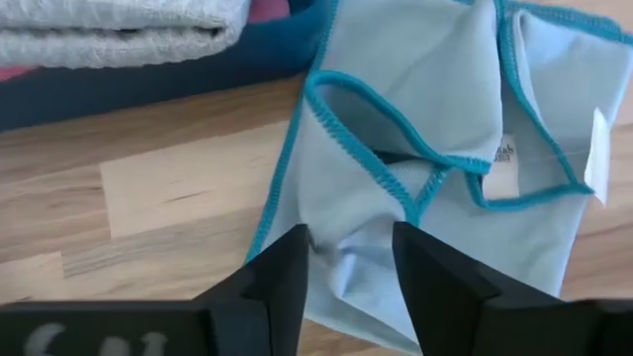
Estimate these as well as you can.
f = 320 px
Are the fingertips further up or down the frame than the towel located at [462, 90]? Down.
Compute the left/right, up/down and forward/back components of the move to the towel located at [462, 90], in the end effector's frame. 59 mm right, then 44 mm up, then 63 mm forward.
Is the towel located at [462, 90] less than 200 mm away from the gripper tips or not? Yes.
